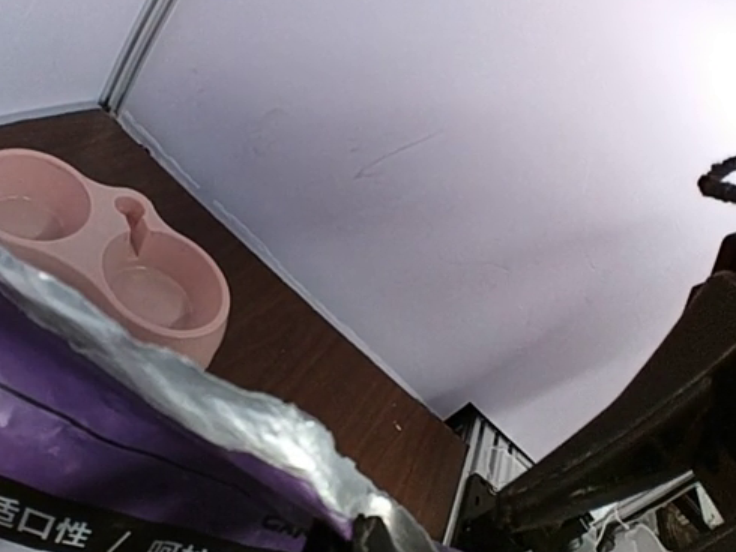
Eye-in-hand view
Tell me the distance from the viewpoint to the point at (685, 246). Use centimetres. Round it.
~53 cm.
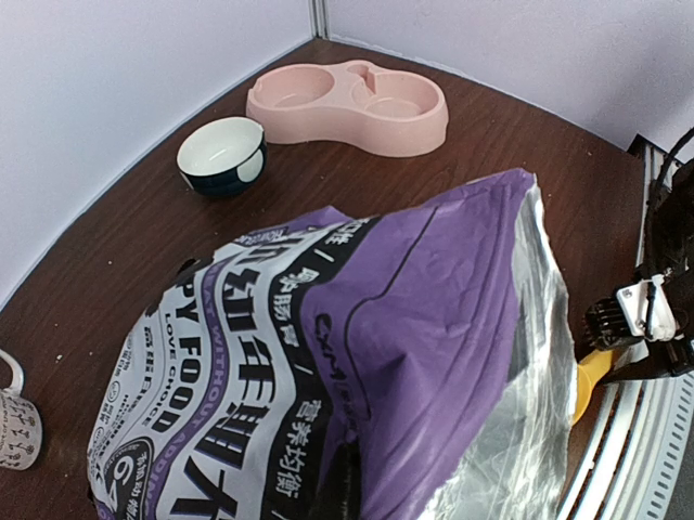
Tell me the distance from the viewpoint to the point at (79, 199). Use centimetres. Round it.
~46 cm.
